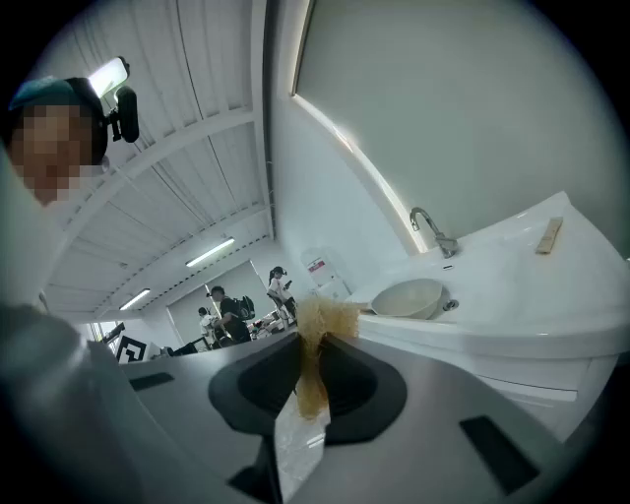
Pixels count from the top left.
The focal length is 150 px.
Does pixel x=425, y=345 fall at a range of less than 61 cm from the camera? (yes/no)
yes
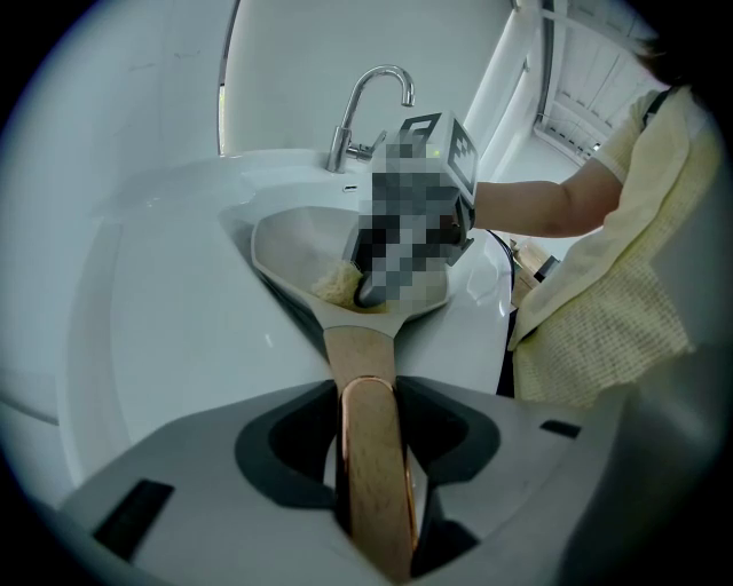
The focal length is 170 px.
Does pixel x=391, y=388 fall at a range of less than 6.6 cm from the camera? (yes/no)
no
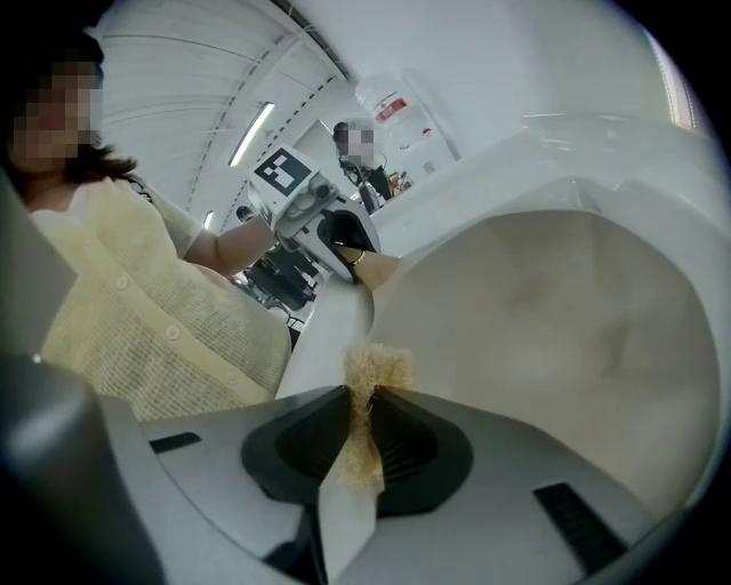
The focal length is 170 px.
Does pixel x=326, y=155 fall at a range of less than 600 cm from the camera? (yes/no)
yes
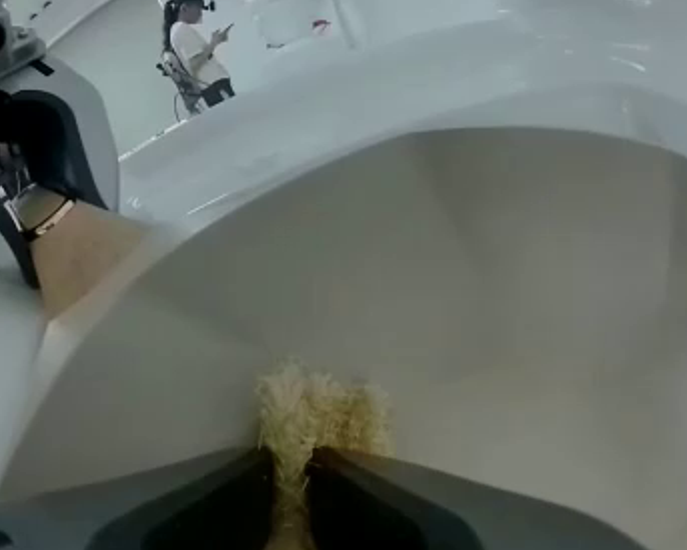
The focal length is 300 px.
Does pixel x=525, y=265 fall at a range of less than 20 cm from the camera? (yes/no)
yes
